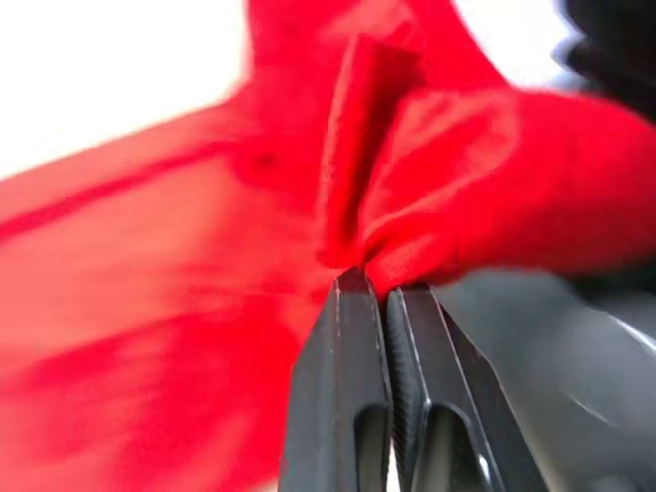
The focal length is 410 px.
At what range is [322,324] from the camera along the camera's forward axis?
0.238ft

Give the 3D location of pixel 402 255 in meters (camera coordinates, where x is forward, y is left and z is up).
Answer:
(0.078, -0.014, -0.002)

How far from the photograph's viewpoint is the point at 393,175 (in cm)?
8.9

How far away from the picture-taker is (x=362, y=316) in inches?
2.76

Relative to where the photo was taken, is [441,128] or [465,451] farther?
[441,128]

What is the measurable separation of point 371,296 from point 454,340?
16 mm

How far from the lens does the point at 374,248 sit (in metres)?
0.08

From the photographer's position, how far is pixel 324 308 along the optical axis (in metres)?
0.07

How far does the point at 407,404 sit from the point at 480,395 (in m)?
0.01

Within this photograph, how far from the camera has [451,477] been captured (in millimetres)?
60

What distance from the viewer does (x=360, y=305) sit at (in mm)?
72

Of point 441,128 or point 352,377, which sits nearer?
point 352,377

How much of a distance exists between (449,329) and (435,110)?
0.05 m

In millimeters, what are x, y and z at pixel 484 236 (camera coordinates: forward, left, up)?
(78, -30, 2)

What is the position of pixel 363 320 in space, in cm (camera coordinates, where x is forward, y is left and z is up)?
(7.0, -0.6, -1.3)

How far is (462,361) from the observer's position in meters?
0.07

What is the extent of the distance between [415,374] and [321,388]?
0.048 feet

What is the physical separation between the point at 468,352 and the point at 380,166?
0.04 m

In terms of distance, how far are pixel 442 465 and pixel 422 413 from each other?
0.033ft

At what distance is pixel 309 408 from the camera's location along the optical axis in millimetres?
60
